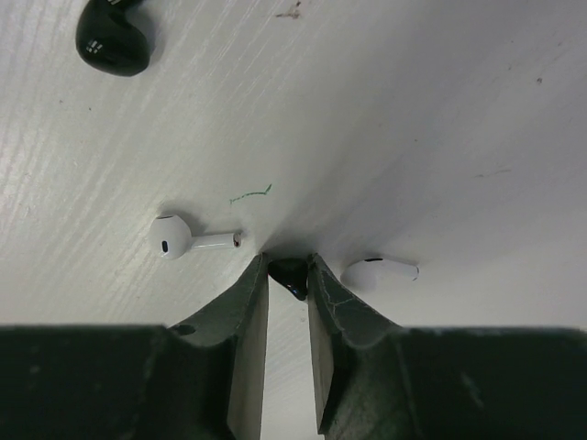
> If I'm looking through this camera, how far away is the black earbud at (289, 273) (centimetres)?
approx. 14.5 centimetres
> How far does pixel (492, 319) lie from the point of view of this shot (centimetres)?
approx. 18.4 centimetres
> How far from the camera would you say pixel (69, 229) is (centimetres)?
approx. 13.8 centimetres
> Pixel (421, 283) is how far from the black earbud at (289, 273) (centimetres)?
approx. 6.3 centimetres
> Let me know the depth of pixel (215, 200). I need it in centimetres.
approx. 12.8 centimetres
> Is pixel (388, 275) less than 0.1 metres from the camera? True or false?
false
